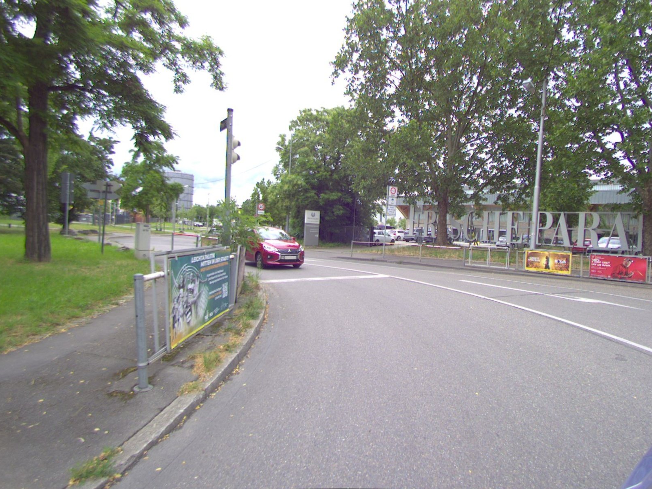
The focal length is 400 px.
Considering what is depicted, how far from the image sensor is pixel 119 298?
696cm

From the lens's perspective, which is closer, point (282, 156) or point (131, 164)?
point (282, 156)

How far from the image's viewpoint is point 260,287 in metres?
8.98

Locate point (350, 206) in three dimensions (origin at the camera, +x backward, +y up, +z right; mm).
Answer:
(-45480, 4104, 2820)

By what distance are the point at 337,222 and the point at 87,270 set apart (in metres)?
30.1

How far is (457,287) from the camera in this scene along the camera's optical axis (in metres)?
10.3

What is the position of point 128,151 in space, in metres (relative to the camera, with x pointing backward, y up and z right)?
(-58.28, 12.58, -27.79)

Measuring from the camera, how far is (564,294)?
31.0 ft

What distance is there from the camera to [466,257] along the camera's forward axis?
22.6 m

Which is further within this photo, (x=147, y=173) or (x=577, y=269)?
(x=147, y=173)

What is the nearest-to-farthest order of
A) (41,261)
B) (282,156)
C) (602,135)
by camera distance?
(41,261), (602,135), (282,156)

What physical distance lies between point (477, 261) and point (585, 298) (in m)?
12.4

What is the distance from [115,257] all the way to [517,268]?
16.1 metres

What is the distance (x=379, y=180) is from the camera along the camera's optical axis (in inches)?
1060

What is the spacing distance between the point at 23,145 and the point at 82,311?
263 inches

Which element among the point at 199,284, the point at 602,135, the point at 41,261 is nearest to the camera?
the point at 199,284

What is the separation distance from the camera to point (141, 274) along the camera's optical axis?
3.53 meters

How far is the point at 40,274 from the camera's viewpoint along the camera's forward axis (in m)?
8.26

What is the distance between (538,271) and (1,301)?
1778 centimetres

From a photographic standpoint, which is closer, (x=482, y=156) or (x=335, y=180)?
(x=482, y=156)

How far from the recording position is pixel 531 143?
25.4 m

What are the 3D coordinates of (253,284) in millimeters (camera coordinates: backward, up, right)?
(-8777, -818, -1553)

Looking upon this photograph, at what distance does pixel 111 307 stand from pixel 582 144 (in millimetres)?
22763
